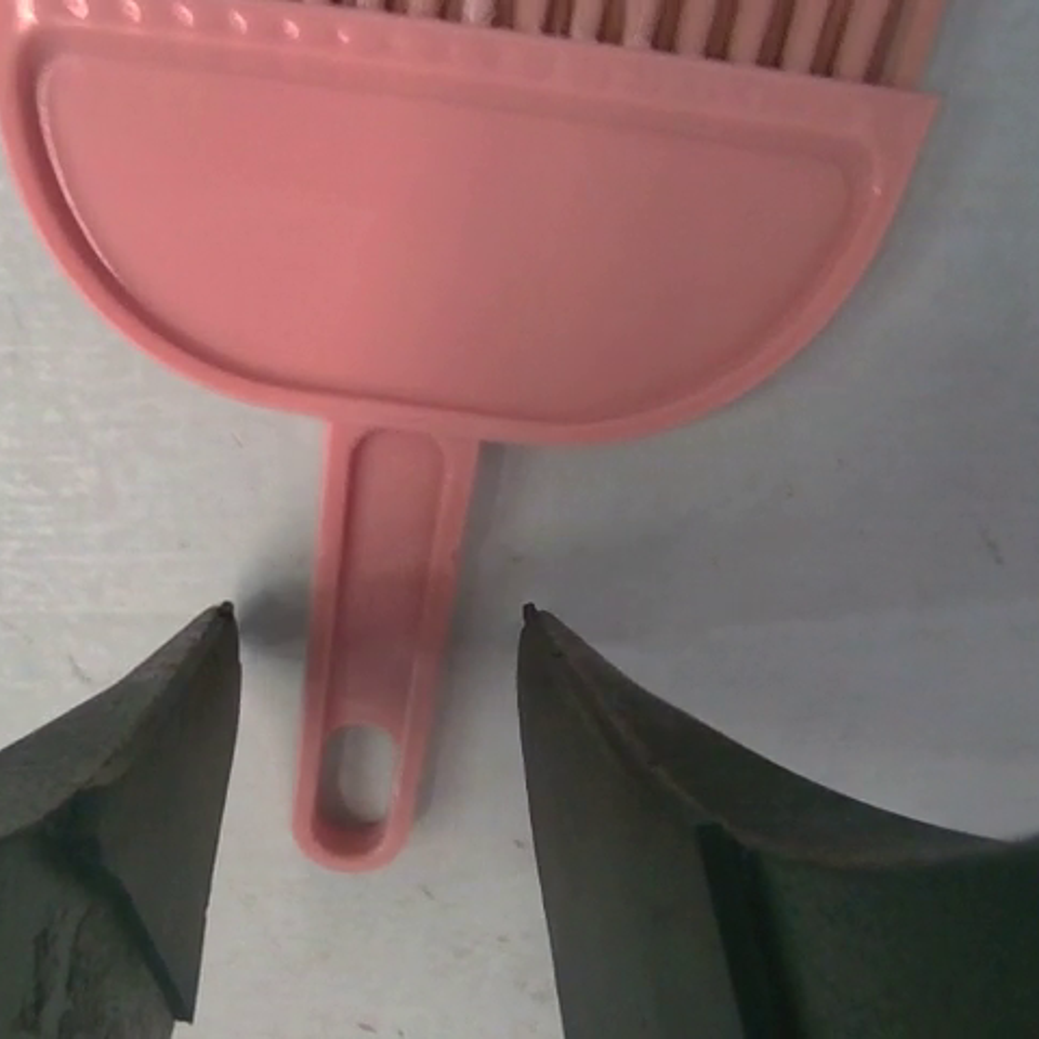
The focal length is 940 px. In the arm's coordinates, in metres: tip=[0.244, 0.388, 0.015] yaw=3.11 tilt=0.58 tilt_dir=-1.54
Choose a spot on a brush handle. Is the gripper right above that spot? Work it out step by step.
Brush handle: pixel (392, 509)
Where the gripper would land: (377, 617)
Gap right in the picture ≈ 0.002 m
Gap up in the picture ≈ 0.019 m
Picture right, in the arm's axes = (cos(yaw), sin(yaw)) = (cos(3.11), sin(3.11)) = (-1.000, 0.032)
Picture up, in the arm's axes = (-sin(yaw), cos(yaw)) = (-0.032, -1.000)
Move = gap right × picture right + gap up × picture up = 0.002 × (-1.000, 0.032) + 0.019 × (-0.032, -1.000) = (-0.003, -0.019) m
Target = tip + move = (0.244, 0.388) + (-0.003, -0.019) = (0.241, 0.369) m
Length of the move = √((-0.003)² + (-0.019)²) = 0.019 m
Lined up (within 0.02 m)? 0.019 < 0.02, so yes
